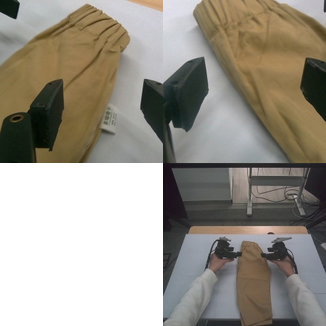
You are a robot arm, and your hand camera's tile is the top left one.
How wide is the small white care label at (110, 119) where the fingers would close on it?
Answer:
13 mm
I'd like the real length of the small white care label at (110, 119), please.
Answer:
29 mm
